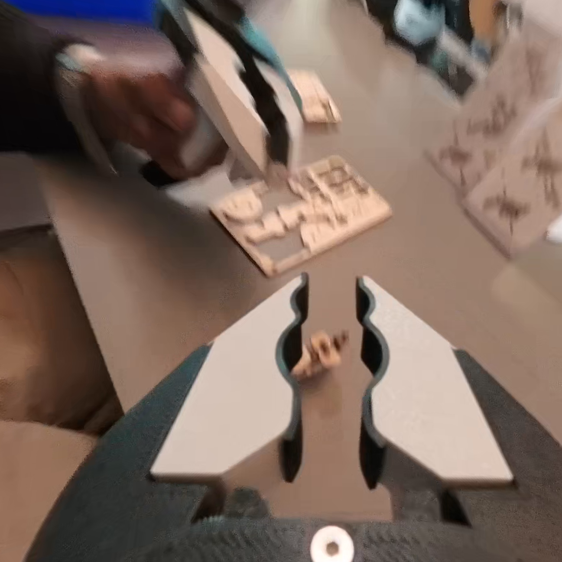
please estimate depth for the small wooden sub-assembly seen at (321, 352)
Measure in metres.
0.230 metres
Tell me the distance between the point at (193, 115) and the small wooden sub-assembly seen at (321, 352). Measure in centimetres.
15.9 centimetres
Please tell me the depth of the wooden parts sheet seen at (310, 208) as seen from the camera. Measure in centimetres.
35.0 centimetres
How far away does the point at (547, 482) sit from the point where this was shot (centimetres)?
5.3 centimetres
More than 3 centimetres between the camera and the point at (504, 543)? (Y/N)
Y
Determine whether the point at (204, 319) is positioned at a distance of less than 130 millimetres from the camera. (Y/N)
N
